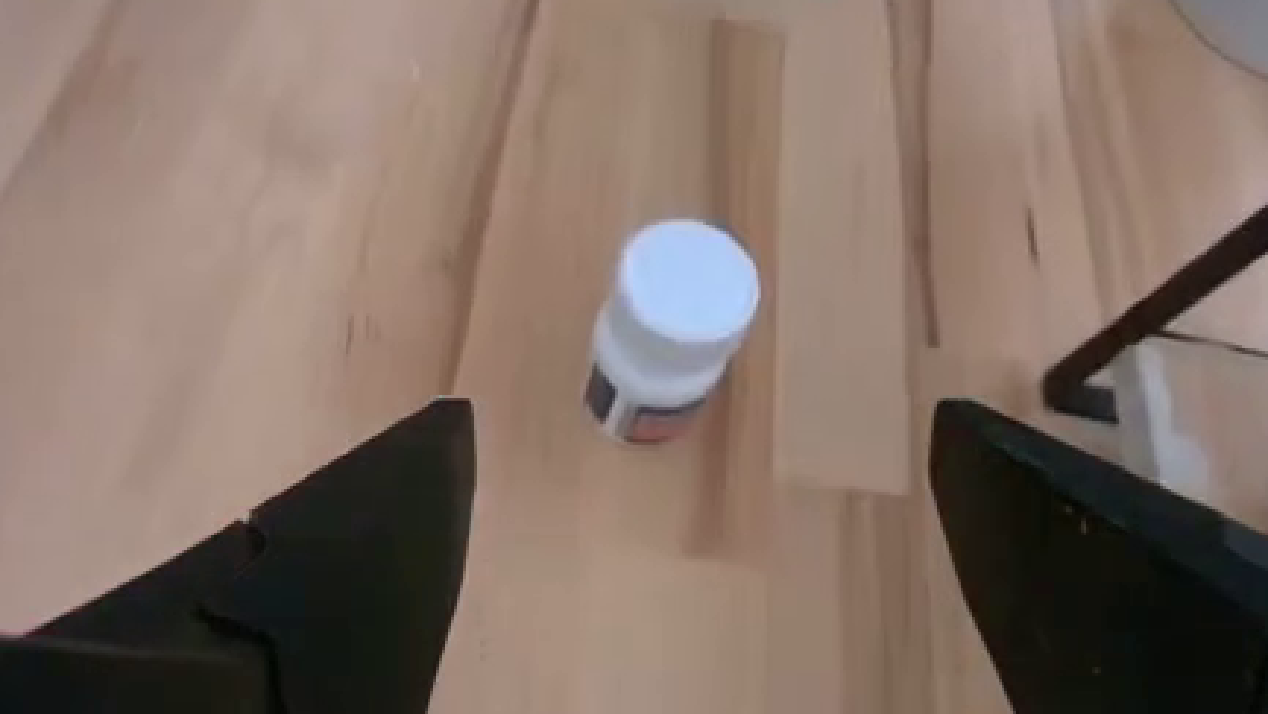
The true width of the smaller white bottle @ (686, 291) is 31 mm.
